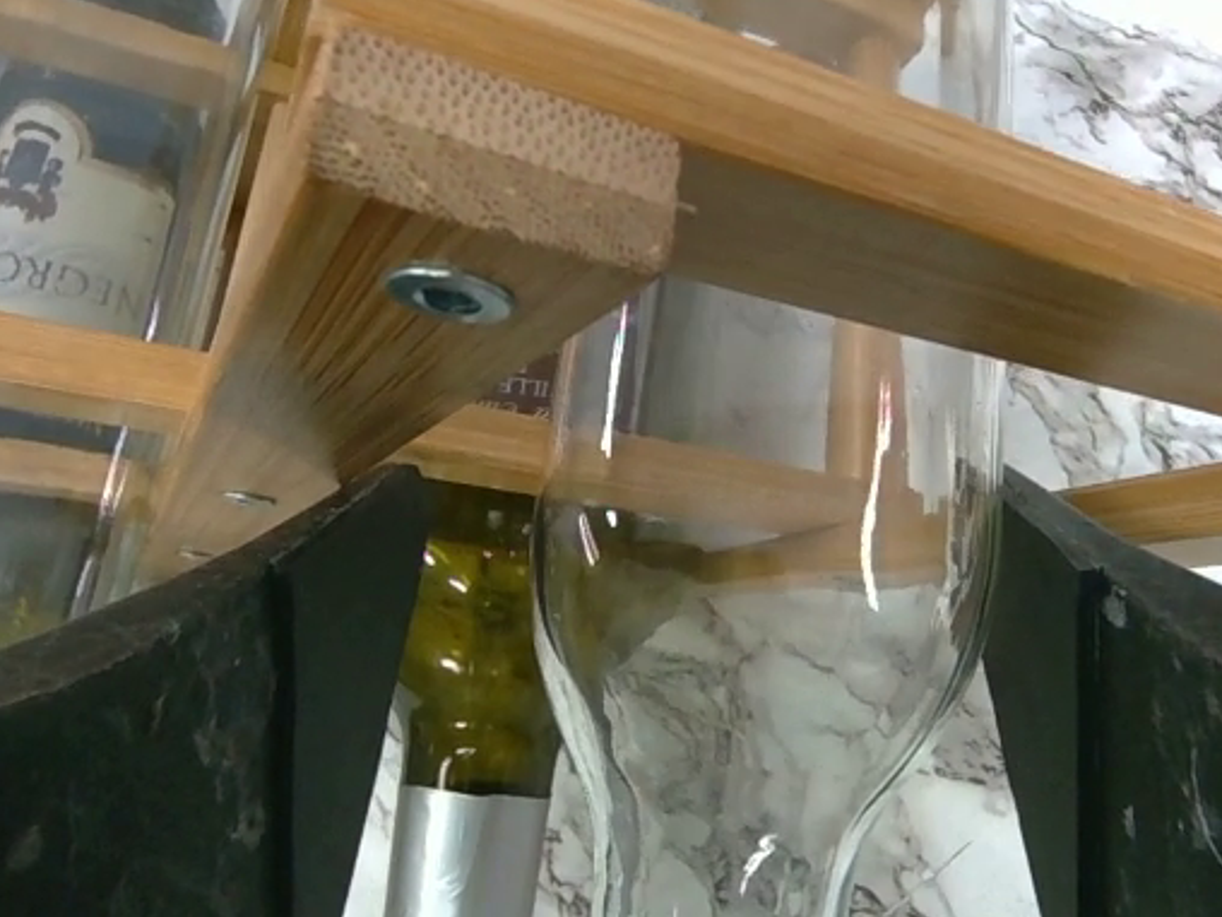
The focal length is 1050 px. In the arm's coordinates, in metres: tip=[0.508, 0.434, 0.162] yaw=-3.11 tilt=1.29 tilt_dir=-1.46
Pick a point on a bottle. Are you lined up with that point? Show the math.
Bottle: at (482, 742)
Spot straight below the gripper: (695, 482)
Error right in the picture ≈ -0.059 m
Error up in the picture ≈ -0.031 m
Picture right, in the arm's axes = (cos(yaw), sin(yaw)) = (cos(-3.11), sin(-3.11)) = (-1.000, -0.032)
Picture up, in the arm's axes = (-sin(yaw), cos(yaw)) = (0.032, -1.000)
Move = error right × picture right + error up × picture up = -0.059 × (-1.000, -0.032) + (-0.031) × (0.032, -1.000) = (0.058, 0.033) m
New position = tip + move = (0.508, 0.434) + (0.058, 0.033) = (0.566, 0.467) m
Length of the move = √(0.058² + 0.033²) = 0.067 m
Lined up (within 0.02 m)? 0.067 ≥ 0.02, so no
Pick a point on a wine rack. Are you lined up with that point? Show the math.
Wine rack: at (900, 222)
Spot straight below the gripper: (695, 482)
Error right in the picture ≈ 0.039 m
Error up in the picture ≈ -0.006 m, ignoring height (the point only appears above the landing spot because of the viewpoint)
Picture right, in the arm's axes = (cos(yaw), sin(yaw)) = (cos(-3.11), sin(-3.11)) = (-1.000, -0.032)
Picture up, in the arm's axes = (-sin(yaw), cos(yaw)) = (0.032, -1.000)
Move = error right × picture right + error up × picture up = 0.039 × (-1.000, -0.032) + (-0.006) × (0.032, -1.000) = (-0.039, 0.005) m
New position = tip + move = (0.508, 0.434) + (-0.039, 0.005) = (0.469, 0.439) m
Length of the move = √((-0.039)² + 0.005²) = 0.039 m
Lined up (within 0.02 m)? 0.039 ≥ 0.02, so no
